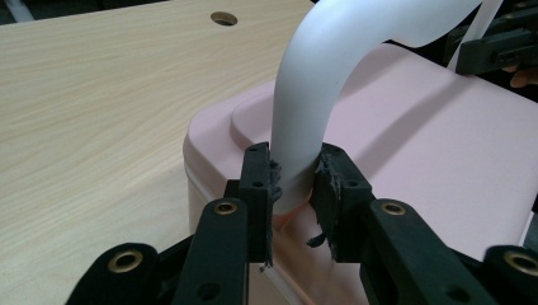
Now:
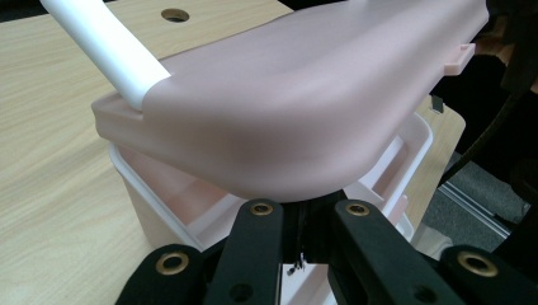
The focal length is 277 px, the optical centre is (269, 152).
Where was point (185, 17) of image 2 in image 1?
[234, 21]
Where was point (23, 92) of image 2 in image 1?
[80, 85]
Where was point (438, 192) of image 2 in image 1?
hidden
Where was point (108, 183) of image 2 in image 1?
[156, 185]
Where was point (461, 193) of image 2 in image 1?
hidden
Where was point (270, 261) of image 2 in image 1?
on the gripper
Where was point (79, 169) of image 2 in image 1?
[128, 167]
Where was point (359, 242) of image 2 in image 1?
on the gripper
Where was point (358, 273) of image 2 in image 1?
on the gripper
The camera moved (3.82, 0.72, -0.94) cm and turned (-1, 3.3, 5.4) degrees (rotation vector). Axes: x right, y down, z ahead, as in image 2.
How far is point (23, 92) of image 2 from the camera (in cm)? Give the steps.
Same point in image 1: (80, 85)
Lens distortion: small
With the camera's turn undone = (80, 85) rotated by (1, -3.3, -5.4) degrees = (49, 97)
Parallax in x = 49 − 23 = 26 px
Pixels from centre = 49 − 269 = -220 px
Depth = (focal length × move right − pixels from centre × move ahead) / parallax = (277 × 3.82 − (-220) × (-0.94)) / 26 = (1058.14 − 206.8) / 26 = 851.34 / 26 = 32.7 cm
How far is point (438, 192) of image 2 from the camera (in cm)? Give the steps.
Same point in image 1: hidden, so can't triangulate
Estimated depth ≈ 126.7 cm
